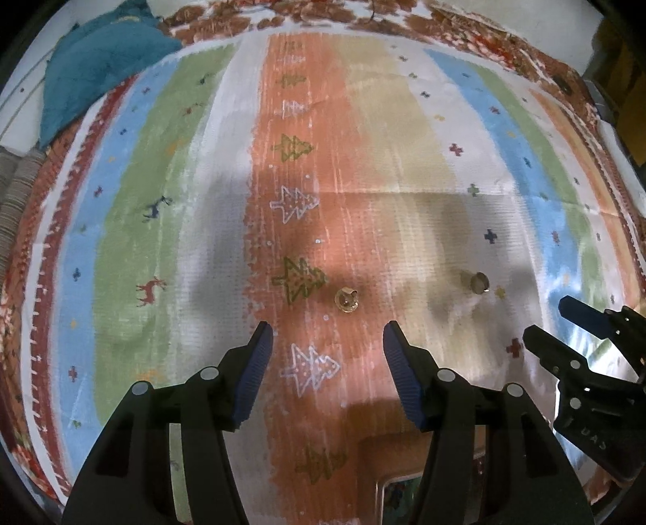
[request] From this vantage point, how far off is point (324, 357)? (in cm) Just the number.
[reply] 16.9
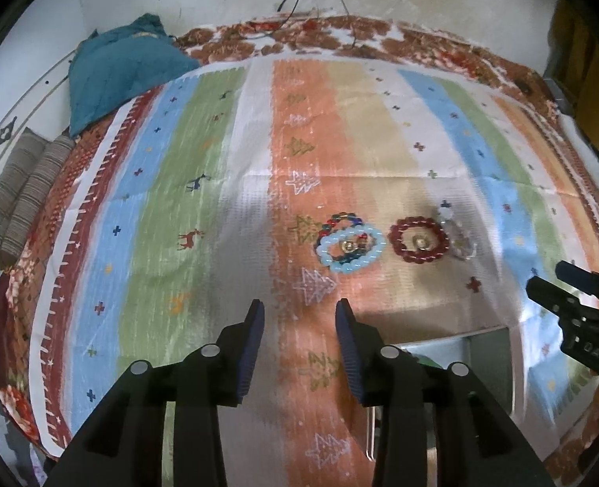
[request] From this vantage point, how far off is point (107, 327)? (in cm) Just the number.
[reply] 20.9
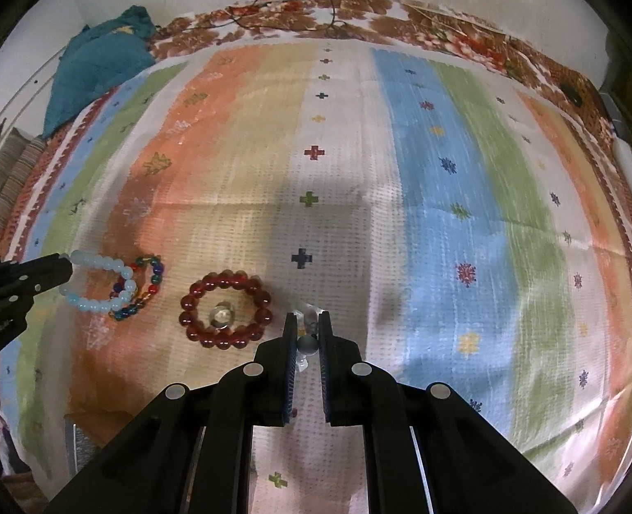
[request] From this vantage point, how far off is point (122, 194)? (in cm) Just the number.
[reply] 23.1
